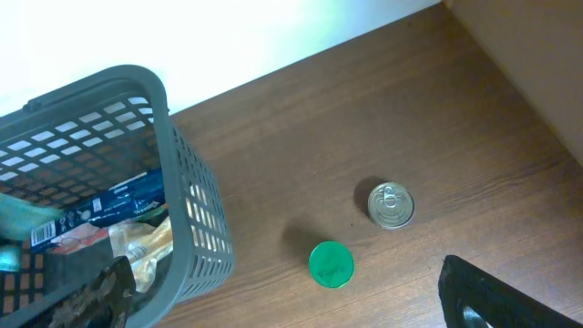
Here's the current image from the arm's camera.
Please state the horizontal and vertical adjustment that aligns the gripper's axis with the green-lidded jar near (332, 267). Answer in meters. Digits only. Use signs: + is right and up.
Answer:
[0.062, -0.242]
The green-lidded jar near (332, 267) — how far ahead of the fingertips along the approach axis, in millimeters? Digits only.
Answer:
253
